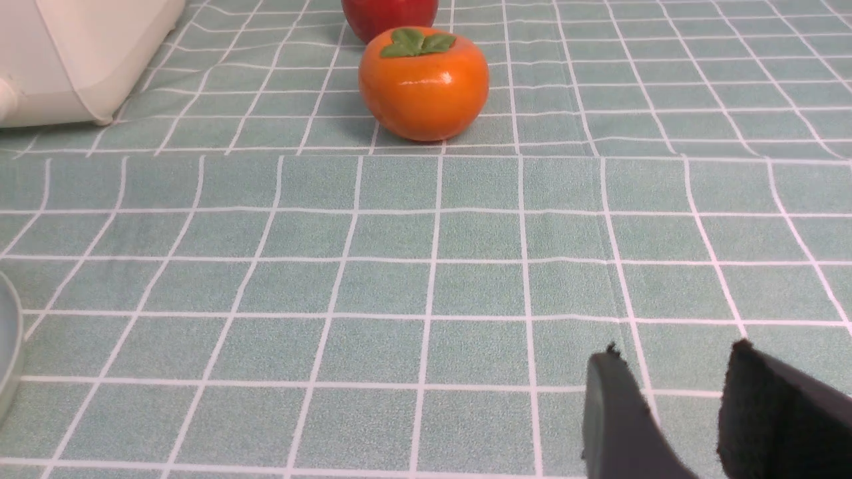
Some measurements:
The orange persimmon @ x=425, y=84 — how wide is it in reality? I need it in centimetres. Answer: 8.3 cm.
